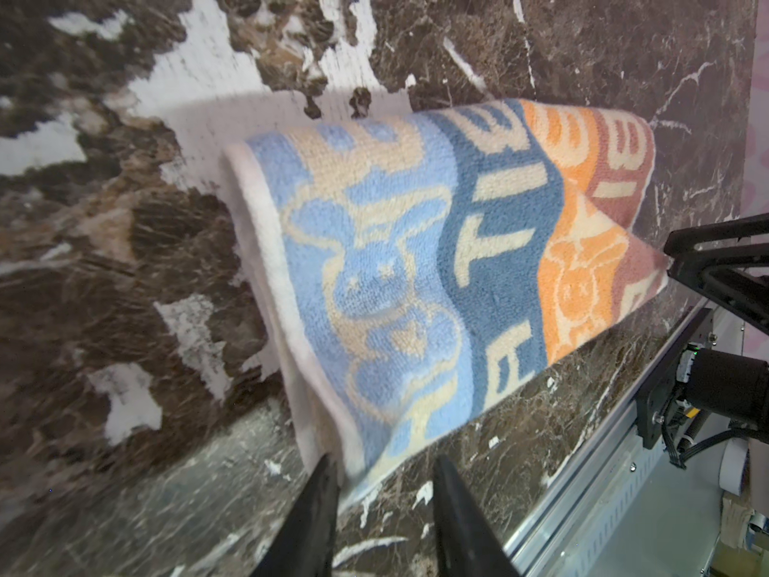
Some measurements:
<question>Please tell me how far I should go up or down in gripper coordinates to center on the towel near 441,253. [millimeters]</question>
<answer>Move the gripper 43 millimeters up.</answer>
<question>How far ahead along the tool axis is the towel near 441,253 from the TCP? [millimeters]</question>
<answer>Around 54 millimeters forward.</answer>
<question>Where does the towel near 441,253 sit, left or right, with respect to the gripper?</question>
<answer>From what I can see, right.</answer>
